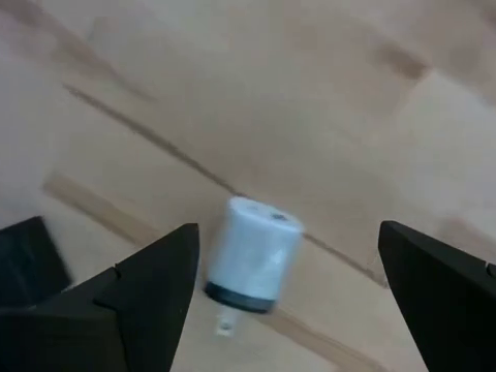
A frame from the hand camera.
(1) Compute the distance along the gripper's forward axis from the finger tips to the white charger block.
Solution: 1.0cm
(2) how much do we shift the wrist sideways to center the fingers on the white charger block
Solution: 1.2cm left
